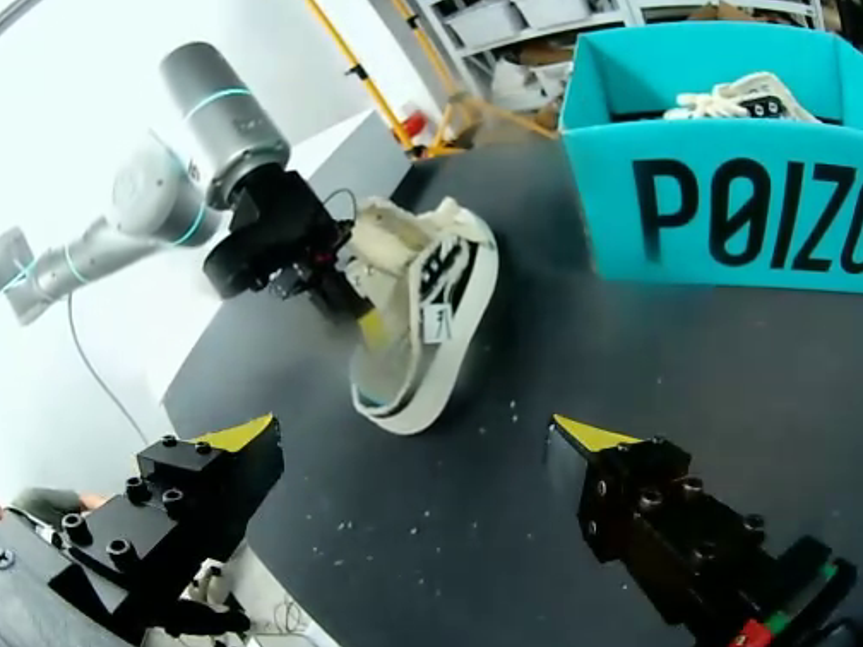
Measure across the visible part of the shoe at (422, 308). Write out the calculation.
Actual size ≈ 19.7 cm
Edges: (422, 214), (422, 430)
Size in the image = 430 - 214 = 216 px
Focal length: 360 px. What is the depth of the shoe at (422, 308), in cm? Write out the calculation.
Depth = focal length * actual size / size in the image = 360 * 19.7 / 216 = 32.8 cm
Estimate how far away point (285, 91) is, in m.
1.606
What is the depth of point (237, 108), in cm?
26.0
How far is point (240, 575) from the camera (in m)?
1.041
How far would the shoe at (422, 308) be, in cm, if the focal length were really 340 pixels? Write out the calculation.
Depth = focal length * actual size / size in the image = 340 * 19.7 / 216 = 31.0 cm
